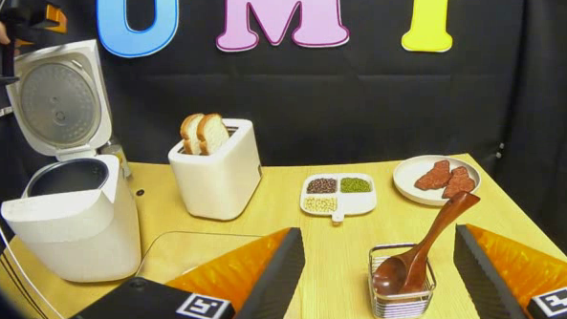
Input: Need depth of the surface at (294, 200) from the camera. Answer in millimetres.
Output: Approximately 672 millimetres.
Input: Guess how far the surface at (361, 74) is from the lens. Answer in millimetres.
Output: Around 792 millimetres.
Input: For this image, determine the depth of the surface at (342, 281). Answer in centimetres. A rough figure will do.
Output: The surface at (342, 281) sits about 44 centimetres away.
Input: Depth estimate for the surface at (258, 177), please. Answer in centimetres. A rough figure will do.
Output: Around 74 centimetres.
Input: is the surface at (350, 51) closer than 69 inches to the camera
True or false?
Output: true
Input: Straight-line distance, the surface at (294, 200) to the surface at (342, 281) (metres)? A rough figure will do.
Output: It's about 0.26 metres.
